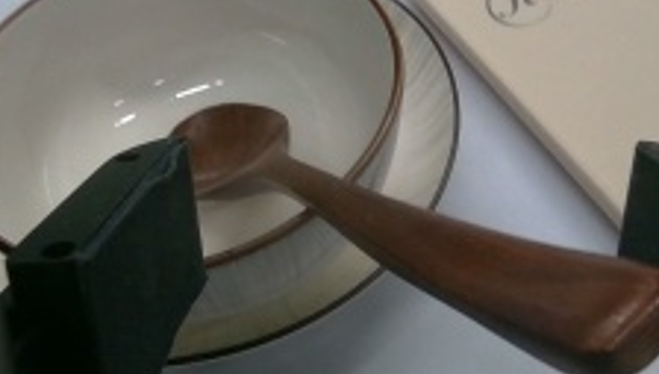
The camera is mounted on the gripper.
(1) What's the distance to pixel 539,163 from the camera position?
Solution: 0.23 m.
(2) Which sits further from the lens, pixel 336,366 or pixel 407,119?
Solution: Pixel 407,119.
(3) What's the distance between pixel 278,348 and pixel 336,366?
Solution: 0.02 m.
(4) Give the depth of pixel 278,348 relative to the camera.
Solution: 0.20 m.
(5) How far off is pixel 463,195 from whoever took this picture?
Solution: 0.23 m.
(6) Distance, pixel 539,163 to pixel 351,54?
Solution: 0.09 m.
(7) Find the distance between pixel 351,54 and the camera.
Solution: 0.19 m.
